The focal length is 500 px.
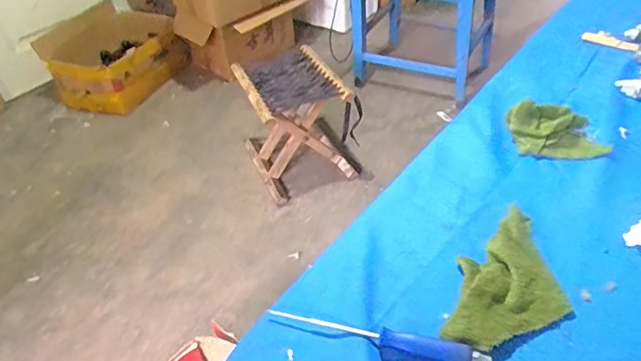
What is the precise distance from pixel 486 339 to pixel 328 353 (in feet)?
0.434

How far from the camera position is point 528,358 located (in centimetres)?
41.2

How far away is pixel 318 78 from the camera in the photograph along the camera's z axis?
147.2 centimetres

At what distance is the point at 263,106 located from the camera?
1354 millimetres

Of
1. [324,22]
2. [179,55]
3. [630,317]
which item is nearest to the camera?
[630,317]

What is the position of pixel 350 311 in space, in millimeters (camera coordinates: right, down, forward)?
(27, 119, 454)

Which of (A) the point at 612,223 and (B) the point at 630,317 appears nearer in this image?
(B) the point at 630,317

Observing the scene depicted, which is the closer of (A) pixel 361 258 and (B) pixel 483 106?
(A) pixel 361 258

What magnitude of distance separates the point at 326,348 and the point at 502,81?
47.8 centimetres

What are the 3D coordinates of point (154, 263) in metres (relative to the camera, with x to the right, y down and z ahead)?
(-0.437, 0.220, 1.323)

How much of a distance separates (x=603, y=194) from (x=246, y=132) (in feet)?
4.277

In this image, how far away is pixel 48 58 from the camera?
1.972m

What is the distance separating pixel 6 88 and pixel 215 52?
3.365 ft

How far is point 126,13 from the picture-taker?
2.214 m

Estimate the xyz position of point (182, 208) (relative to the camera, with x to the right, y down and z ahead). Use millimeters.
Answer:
(-414, 84, 1506)

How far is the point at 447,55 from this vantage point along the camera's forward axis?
87.05 inches

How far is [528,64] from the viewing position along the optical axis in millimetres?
753

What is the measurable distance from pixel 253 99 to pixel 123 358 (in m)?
0.721

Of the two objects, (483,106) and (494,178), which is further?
(483,106)

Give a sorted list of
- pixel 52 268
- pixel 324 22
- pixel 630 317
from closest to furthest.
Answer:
pixel 630 317, pixel 52 268, pixel 324 22

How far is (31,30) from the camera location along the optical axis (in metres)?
2.055

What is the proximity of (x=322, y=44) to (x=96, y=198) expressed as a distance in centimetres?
121.4

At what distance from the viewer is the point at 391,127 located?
172.0cm
